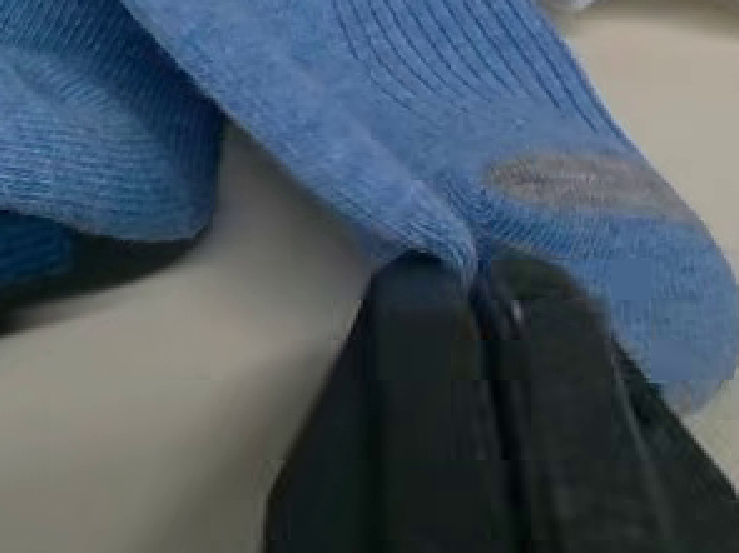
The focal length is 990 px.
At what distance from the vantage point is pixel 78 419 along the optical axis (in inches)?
3.84

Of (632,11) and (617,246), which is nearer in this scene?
(617,246)

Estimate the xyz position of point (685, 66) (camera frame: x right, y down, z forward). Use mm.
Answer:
(55, -37, 171)

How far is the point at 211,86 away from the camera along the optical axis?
10.1 cm

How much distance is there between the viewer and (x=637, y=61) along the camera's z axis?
16.7 cm

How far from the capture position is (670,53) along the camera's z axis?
172 millimetres

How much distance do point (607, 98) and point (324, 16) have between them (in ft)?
0.167

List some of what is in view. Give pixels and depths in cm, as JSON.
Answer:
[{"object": "light blue sock", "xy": [324, 6], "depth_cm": 13.4}]

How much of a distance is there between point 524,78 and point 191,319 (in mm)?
61

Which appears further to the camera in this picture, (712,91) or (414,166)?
(712,91)

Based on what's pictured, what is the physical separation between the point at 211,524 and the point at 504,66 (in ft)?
0.250

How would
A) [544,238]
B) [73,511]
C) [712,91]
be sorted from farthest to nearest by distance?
[712,91]
[544,238]
[73,511]

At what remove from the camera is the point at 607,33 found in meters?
0.169

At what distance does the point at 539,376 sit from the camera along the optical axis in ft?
0.230

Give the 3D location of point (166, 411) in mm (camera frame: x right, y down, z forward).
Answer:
(-20, 13, 100)

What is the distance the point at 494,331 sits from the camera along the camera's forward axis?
80 millimetres

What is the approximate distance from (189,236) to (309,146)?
19 mm

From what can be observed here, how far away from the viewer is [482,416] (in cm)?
6.8
